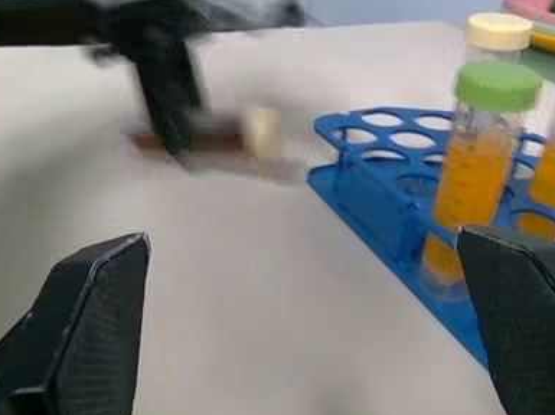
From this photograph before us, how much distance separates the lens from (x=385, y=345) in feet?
0.860

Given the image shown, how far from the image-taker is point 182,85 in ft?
0.957

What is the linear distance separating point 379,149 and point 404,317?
112 mm

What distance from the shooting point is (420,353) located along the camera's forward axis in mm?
259

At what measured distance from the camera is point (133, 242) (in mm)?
95

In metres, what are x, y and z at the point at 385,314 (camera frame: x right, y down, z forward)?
(0.053, 0.053, 0.281)

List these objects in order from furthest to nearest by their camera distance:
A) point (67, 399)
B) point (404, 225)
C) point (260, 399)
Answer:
point (404, 225) → point (260, 399) → point (67, 399)

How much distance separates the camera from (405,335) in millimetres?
269

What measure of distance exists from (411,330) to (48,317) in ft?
0.752

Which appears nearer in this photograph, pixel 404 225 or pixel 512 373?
pixel 512 373

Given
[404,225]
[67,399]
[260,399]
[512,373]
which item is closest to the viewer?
[67,399]

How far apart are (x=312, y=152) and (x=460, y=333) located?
197mm

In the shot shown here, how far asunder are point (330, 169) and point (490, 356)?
12.29 inches

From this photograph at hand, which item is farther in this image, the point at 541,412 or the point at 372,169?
the point at 372,169

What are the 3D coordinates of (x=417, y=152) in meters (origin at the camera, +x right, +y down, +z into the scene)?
(0.082, -0.032, 0.346)

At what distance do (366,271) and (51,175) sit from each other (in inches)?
8.65

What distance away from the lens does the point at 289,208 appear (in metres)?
0.362

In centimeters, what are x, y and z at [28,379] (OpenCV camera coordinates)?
(-2.7, 1.9, 5.9)

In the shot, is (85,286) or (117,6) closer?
(85,286)

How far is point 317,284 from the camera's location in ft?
0.976

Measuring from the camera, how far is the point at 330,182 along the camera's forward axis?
0.386 metres

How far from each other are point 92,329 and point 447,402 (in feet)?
0.654

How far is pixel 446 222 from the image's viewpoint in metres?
0.277
